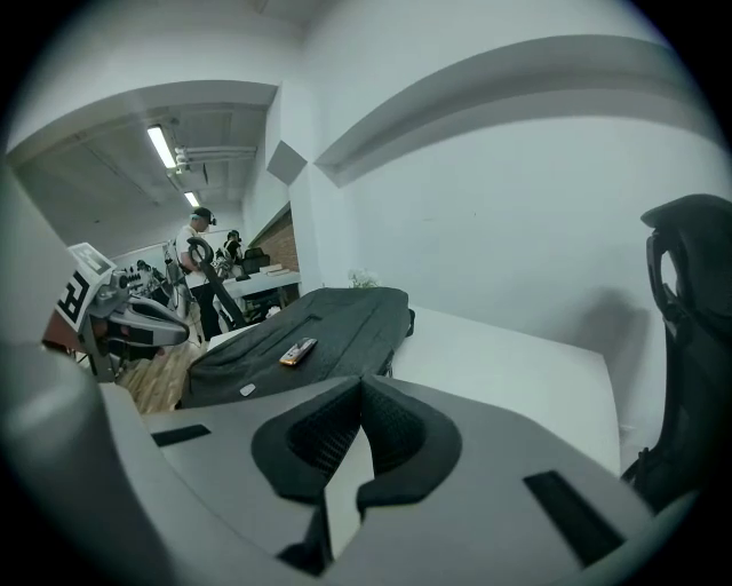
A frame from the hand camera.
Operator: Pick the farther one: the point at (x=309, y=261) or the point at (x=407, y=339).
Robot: The point at (x=309, y=261)
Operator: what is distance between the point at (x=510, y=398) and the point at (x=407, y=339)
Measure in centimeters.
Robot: 23.2 centimetres
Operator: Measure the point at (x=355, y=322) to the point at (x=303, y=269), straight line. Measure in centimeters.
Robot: 100.9 centimetres
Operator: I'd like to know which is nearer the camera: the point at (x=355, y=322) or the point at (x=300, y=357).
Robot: The point at (x=300, y=357)
